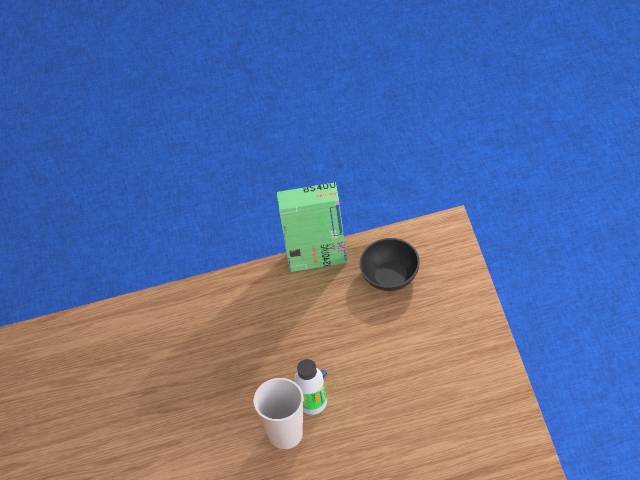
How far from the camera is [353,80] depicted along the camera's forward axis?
15.265ft

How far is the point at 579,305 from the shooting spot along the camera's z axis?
14.008 ft

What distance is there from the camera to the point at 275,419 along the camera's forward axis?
3.26 metres

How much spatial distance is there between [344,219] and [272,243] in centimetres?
15.8

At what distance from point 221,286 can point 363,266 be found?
23.8 cm

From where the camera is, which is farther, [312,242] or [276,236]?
[276,236]

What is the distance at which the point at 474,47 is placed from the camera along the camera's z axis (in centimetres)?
467.6

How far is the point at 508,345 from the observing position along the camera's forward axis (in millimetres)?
3427

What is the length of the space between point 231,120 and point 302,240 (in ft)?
3.88

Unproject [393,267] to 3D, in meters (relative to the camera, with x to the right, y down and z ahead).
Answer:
(0.121, 0.045, 3.528)

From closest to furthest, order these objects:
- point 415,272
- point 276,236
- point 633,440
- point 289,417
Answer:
point 289,417, point 415,272, point 633,440, point 276,236

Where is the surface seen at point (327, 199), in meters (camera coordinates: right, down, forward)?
(0.012, -0.064, 3.407)

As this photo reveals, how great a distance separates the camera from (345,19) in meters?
4.75

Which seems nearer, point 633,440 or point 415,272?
point 415,272

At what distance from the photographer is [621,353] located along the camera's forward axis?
13.771ft

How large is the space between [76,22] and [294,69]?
1.713ft

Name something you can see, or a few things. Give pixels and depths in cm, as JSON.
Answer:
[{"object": "bowl", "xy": [389, 264], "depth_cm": 353.2}, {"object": "bottle", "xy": [311, 387], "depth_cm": 332.4}]

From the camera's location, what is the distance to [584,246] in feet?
14.27
